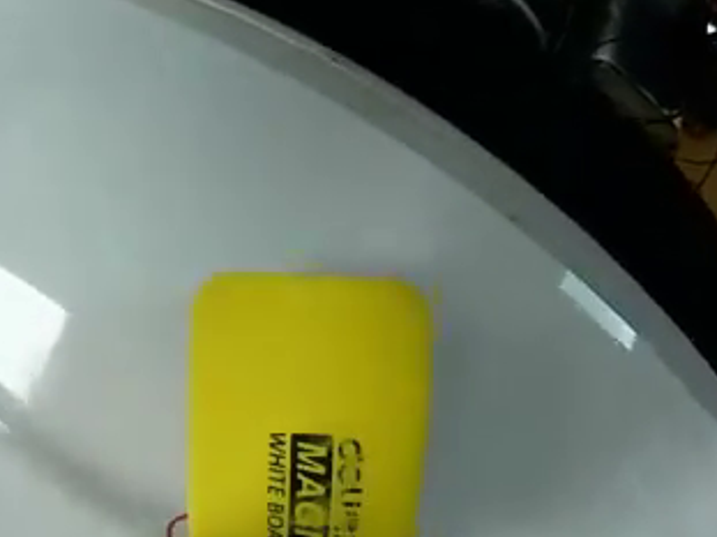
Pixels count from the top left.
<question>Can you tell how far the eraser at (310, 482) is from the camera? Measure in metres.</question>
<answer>That's 0.088m.</answer>
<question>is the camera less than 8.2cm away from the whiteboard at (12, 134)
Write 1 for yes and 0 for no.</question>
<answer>0</answer>
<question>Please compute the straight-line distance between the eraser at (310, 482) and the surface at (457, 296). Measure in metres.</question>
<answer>Straight line: 0.084m.</answer>
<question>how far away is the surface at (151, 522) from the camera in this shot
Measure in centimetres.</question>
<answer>Close to 12.8cm.</answer>
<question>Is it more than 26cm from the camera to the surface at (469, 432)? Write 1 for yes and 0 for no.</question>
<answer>0</answer>
